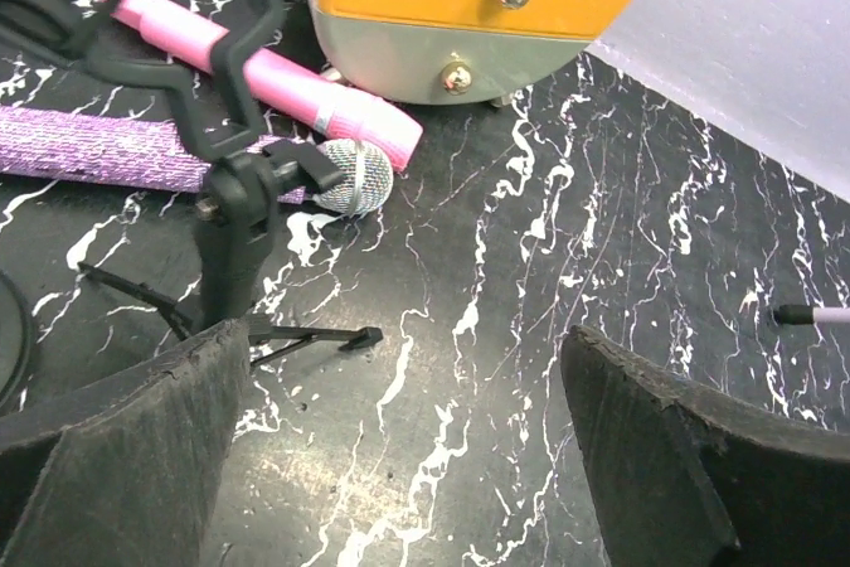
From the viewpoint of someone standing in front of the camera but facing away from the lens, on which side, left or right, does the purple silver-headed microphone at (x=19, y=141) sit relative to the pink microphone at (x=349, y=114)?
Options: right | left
left
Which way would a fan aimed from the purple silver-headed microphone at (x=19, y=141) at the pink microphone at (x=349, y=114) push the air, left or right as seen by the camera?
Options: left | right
right
